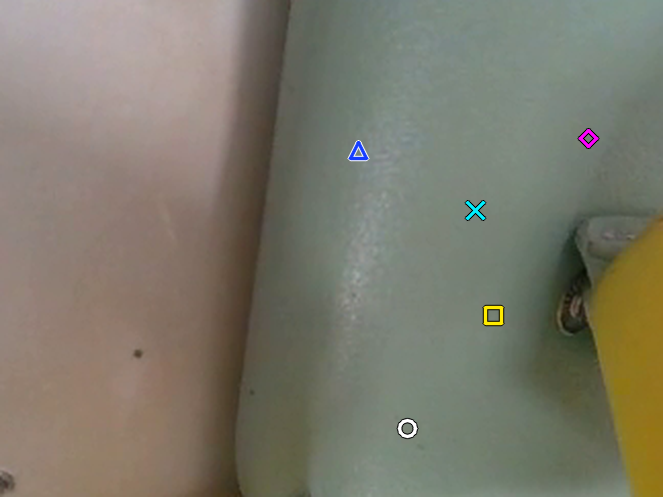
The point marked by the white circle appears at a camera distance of 9.5 centimetres.
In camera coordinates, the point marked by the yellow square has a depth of 9.6 centimetres.
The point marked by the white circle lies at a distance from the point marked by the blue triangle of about 3.5 centimetres.
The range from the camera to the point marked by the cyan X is 8.8 centimetres.
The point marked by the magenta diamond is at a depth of 9.3 centimetres.
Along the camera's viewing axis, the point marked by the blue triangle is 7.8 centimetres out.
